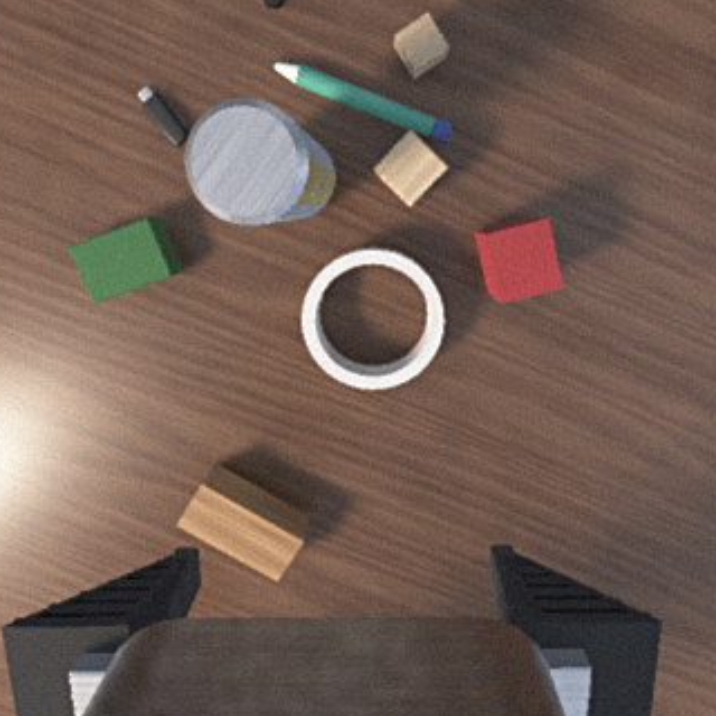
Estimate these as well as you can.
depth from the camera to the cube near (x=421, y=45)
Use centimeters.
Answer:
29.8
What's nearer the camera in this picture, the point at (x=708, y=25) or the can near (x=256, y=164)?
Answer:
can near (x=256, y=164)
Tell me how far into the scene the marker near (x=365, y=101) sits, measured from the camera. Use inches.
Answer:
12.6
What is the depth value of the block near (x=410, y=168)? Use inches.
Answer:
12.3
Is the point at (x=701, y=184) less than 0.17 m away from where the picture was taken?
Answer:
Nope.
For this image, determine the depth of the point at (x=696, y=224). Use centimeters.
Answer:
34.1
